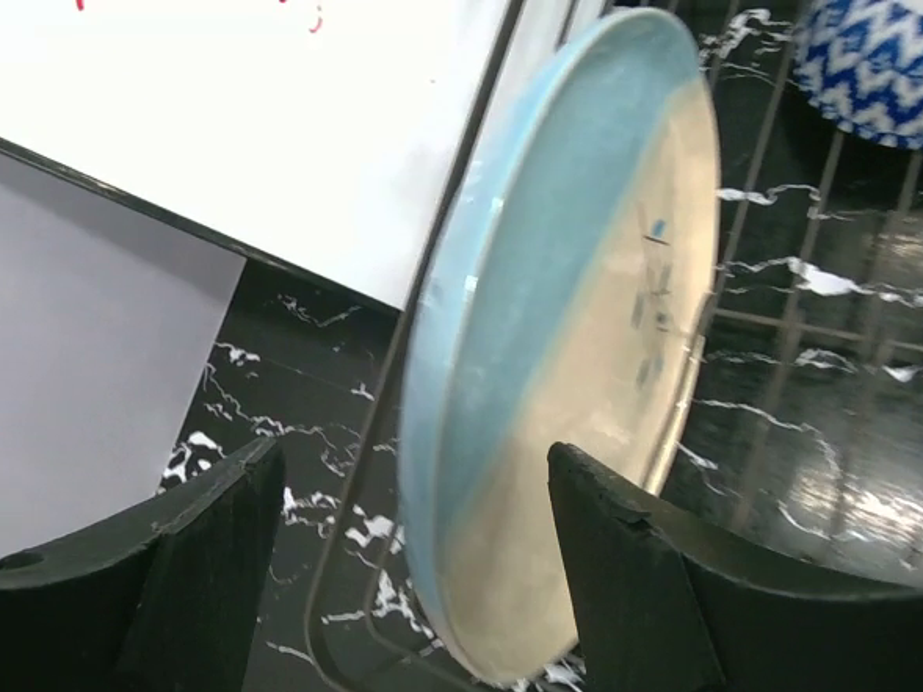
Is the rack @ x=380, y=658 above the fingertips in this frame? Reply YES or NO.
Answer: NO.
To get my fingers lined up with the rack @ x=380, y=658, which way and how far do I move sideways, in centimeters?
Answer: My estimate is 2.3 cm to the left.
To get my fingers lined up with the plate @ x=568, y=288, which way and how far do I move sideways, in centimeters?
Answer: My estimate is 4.1 cm to the right.
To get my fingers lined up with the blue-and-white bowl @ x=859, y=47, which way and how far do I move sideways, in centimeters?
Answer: My estimate is 17.5 cm to the right.
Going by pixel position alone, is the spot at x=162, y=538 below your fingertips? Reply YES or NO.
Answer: YES.
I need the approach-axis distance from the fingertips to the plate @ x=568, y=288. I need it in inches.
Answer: 1.8 in forward.
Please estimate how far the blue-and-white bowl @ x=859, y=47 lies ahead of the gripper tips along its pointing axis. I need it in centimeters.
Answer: 17.8 cm.
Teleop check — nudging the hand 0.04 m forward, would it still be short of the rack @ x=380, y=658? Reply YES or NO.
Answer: NO
